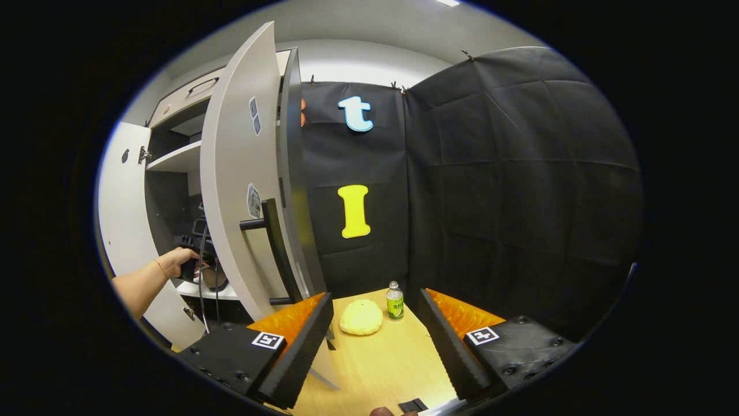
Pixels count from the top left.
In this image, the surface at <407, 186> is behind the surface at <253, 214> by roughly 101 centimetres.
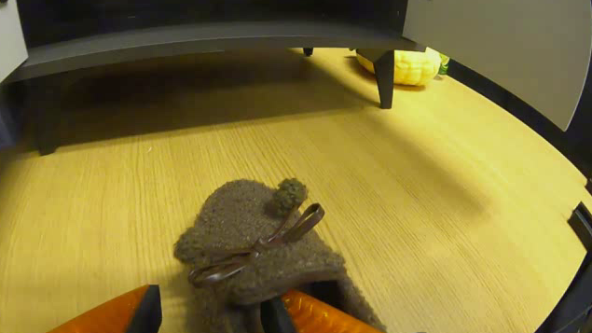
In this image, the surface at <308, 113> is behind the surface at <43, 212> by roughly 20 centimetres.
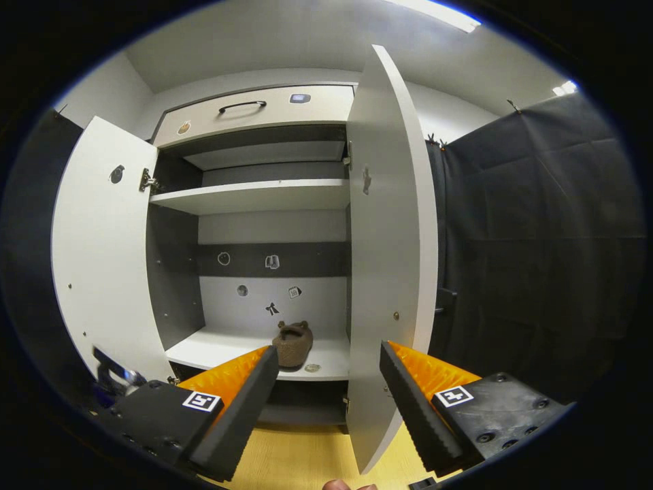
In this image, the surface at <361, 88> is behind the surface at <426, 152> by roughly 11 centimetres.
